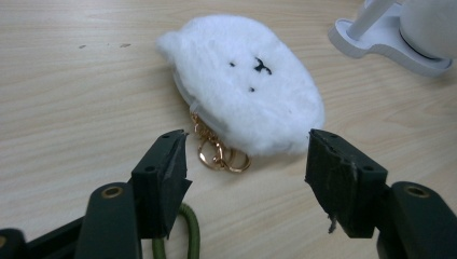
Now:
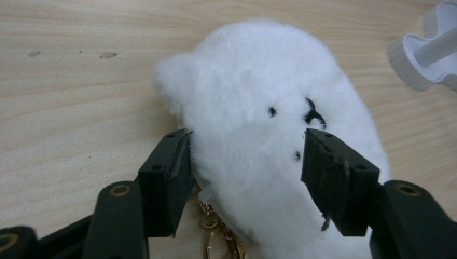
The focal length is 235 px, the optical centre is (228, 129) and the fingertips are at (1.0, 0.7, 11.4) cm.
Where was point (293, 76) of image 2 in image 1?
[245, 44]
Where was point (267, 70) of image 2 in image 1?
[226, 42]
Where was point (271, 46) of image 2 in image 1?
[227, 28]
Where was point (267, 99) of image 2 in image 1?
[228, 58]
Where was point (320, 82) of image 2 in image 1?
[264, 47]
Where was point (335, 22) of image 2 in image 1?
[282, 16]
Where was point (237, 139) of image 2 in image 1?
[208, 72]
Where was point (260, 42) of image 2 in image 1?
[219, 25]
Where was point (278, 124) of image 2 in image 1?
[236, 70]
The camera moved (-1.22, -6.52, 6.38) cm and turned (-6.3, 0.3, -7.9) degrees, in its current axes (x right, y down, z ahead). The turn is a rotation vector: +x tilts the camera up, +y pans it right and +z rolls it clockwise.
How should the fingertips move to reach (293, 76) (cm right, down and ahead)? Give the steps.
In image 1: (245, 44)
Lens distortion: small
With the camera's turn undone = (245, 44) rotated by (6.3, -0.3, 7.9) degrees = (258, 17)
Parallax in y = 17 - 76 = -59 px
Pixels from centre = 17 - 129 = -112 px
Depth = (focal length · move down - pixels from centre · move ahead) / parallax = (235 · (-6.52) - (-112) · 6.38) / (-59) = (-1532.2 - (-714.56)) / (-59) = -817.64 / (-59) = 13.9 cm
Right of the camera = (x - centre x) · depth / focal length = (293 - 228) · 13.9 / 235 = 3.8 cm
Down from the camera = (y - centre y) · depth / focal length = (76 - 129) · 13.9 / 235 = -3.1 cm
Offset = (right, down, depth) - fingertips = (3.8, -3.1, 13.9) - (1.0, 0.7, 11.4) = (2.8, -3.8, 2.5) cm
Is that point where the fingertips would close? no
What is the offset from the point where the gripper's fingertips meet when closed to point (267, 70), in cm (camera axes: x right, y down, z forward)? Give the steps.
In image 1: (226, 42)
Lens distortion: small
With the camera's turn undone = (226, 42) rotated by (6.3, -0.3, 7.9) degrees = (239, 12)
Parallax in y = 12 - 70 = -58 px
Pixels from centre = 12 - 129 = -117 px
Depth = (focal length · move down - pixels from centre · move ahead) / parallax = (235 · (-6.52) - (-117) · 6.38) / (-58) = (-1532.2 - (-746.46)) / (-58) = -785.74 / (-58) = 13.5 cm
Right of the camera = (x - centre x) · depth / focal length = (267 - 228) · 13.5 / 235 = 2.2 cm
Down from the camera = (y - centre y) · depth / focal length = (70 - 129) · 13.5 / 235 = -3.4 cm
Offset = (right, down, depth) - fingertips = (2.2, -3.4, 13.5) - (1.0, 0.7, 11.4) = (1.2, -4.1, 2.1) cm
Is that point where the fingertips would close? no
